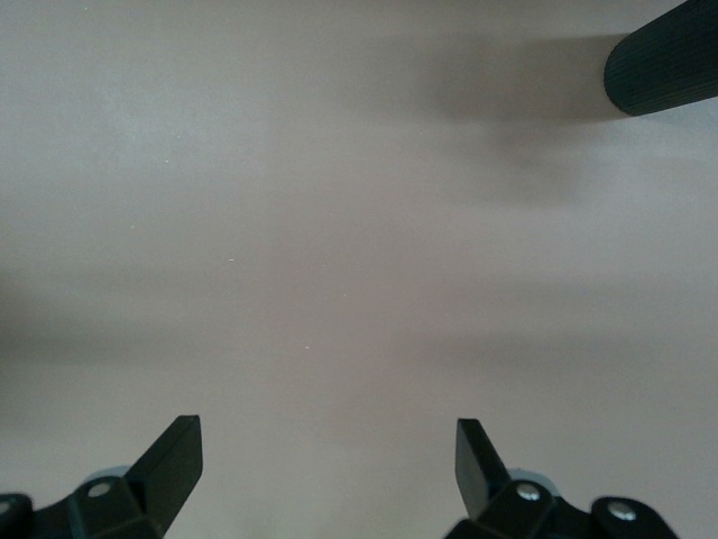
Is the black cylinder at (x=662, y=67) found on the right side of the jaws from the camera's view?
yes
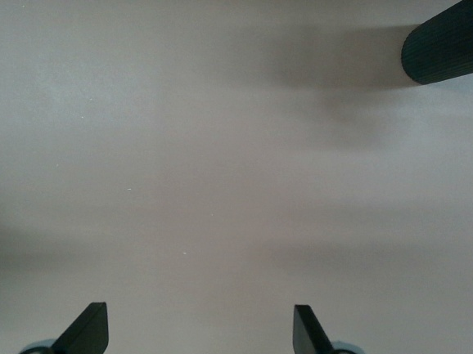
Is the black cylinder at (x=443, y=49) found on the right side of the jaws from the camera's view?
yes
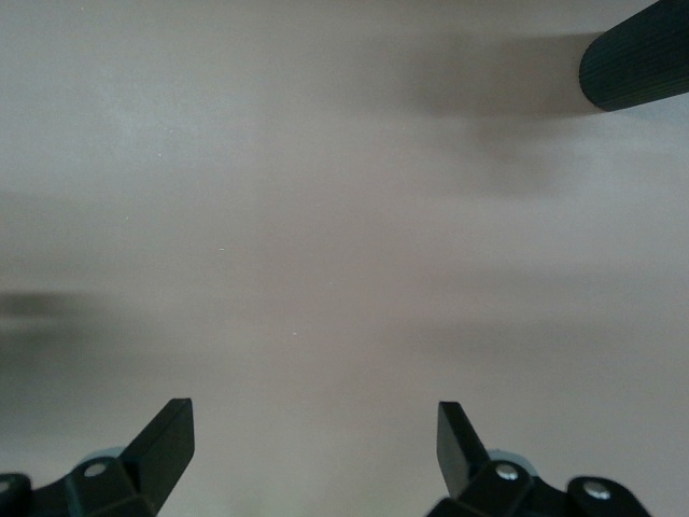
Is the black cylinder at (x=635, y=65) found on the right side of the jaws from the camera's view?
yes
